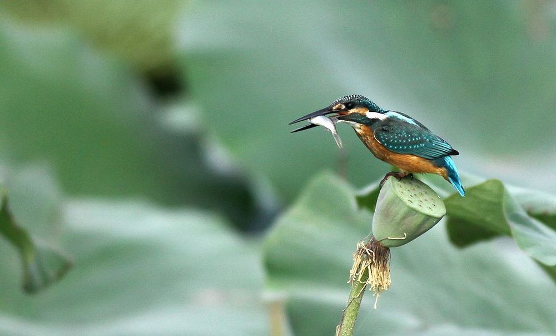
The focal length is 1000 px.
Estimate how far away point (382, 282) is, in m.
0.80
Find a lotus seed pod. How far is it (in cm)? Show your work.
Location: (405, 211)
Endpoints: (374, 236), (432, 189)
Span in pixels = √((432 − 374)² + (236 − 189)²) = 75 px
Actual span ≈ 6.0 cm
Depth = focal length × actual span / span in pixels = 1000 × 6.0 / 75 = 80.0 cm
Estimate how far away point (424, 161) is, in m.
0.86
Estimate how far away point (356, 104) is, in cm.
83.0
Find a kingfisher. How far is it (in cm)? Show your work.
Location: (393, 138)
Endpoints: (328, 106), (465, 193)
Span in pixels = √((465 − 328)² + (193 − 106)²) = 162 px
Actual span ≈ 13.7 cm
Depth = focal length × actual span / span in pixels = 1000 × 13.7 / 162 = 84.6 cm
